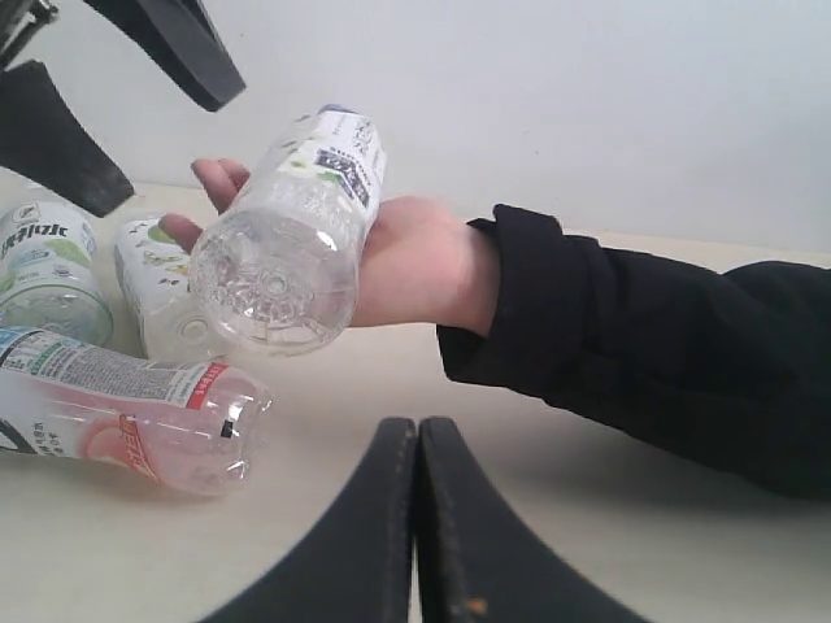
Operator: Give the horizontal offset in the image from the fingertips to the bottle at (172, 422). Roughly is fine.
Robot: 106 mm left.
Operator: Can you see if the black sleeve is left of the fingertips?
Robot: Nope.
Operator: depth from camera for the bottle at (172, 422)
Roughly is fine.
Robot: 288 mm.
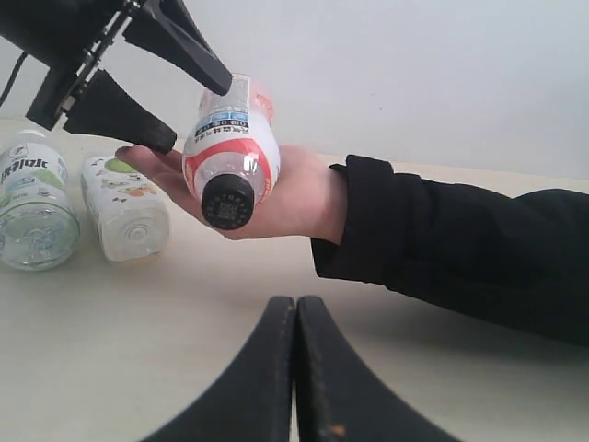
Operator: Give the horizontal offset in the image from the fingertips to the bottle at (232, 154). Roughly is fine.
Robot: 29 mm left.
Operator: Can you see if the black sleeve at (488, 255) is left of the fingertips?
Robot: Nope.
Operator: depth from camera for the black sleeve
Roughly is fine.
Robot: 291 mm.
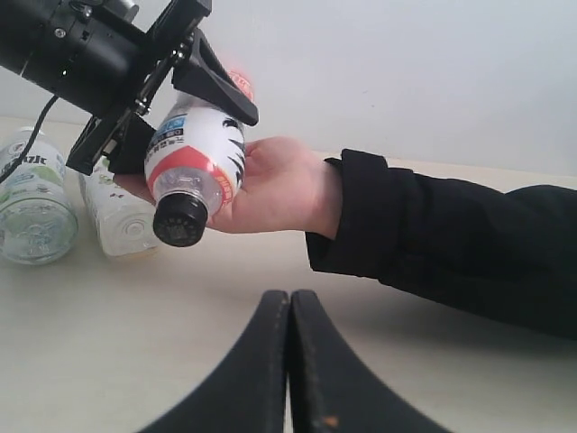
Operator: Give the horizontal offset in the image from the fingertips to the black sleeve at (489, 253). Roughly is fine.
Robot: 139 mm right.
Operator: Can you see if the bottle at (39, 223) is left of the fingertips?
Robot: Yep.
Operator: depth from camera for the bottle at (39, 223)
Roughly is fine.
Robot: 366 mm.
